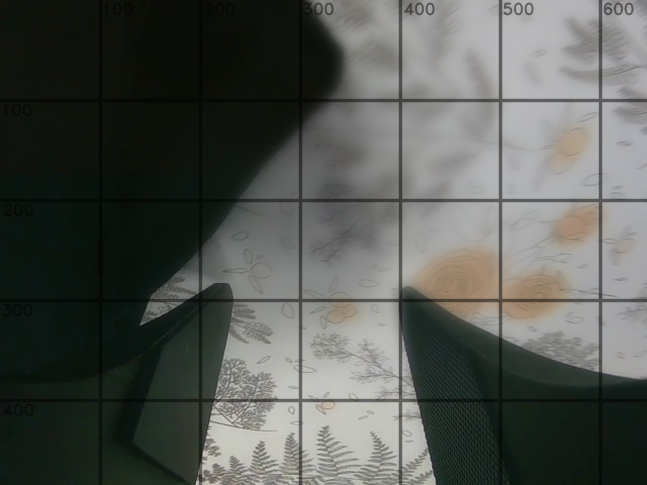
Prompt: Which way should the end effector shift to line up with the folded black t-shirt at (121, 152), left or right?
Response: left

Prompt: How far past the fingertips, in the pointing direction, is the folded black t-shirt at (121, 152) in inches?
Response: 0.9

